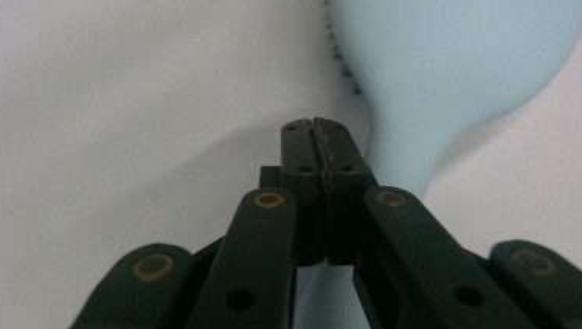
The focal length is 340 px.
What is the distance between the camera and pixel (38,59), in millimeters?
112 millimeters
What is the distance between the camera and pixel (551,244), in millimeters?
129 millimeters
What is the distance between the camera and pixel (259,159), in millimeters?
119 millimeters
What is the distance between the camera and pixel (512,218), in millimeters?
127 millimeters
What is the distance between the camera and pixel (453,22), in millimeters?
93 millimeters
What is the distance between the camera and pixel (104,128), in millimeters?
114 millimeters
